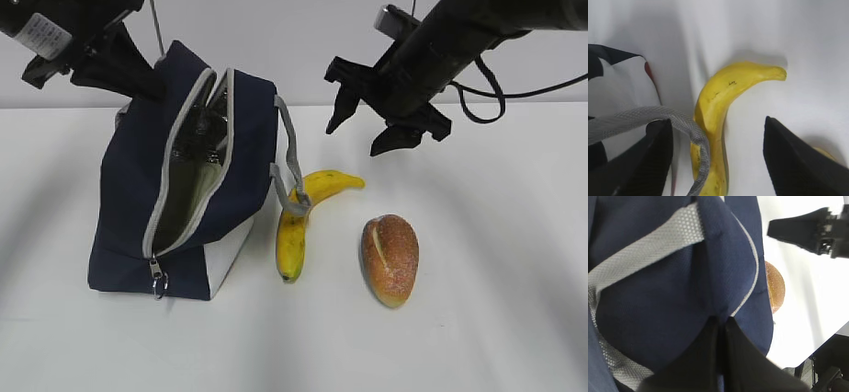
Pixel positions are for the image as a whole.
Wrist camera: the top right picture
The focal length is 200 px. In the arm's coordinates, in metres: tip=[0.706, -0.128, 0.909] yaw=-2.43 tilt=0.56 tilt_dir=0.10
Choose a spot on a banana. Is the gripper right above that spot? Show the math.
Banana: pixel (724, 96)
Going straight down, the gripper lands at: (763, 101)
Gap right in the image ≈ -0.033 m
Gap up in the image ≈ 0.009 m
Image right, in the arm's axes = (cos(yaw), sin(yaw)) = (cos(-2.43), sin(-2.43)) = (-0.757, -0.653)
Image up, in the arm's axes = (-sin(yaw), cos(yaw)) = (0.653, -0.757)
Move = gap right × image right + gap up × image up = -0.033 × (-0.757, -0.653) + 0.009 × (0.653, -0.757) = (0.031, 0.015) m
Goal = tip + move = (0.706, -0.128) + (0.031, 0.015) = (0.737, -0.113) m
Distance to move = √(0.031² + 0.015²) = 0.034 m
Lined up (within 0.02 m)? 0.034 ≥ 0.02, so no
